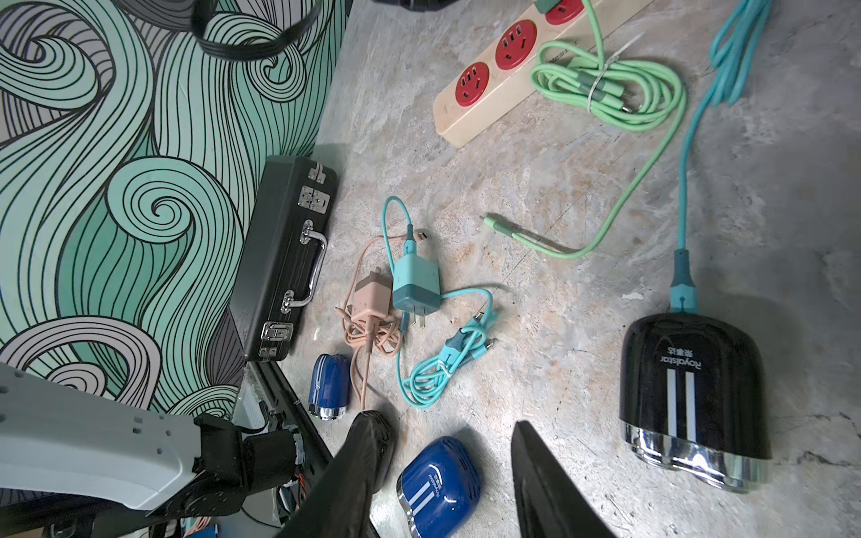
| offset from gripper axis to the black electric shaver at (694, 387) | right 11.8 cm; down 2.2 cm |
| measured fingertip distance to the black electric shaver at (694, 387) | 12.7 cm |
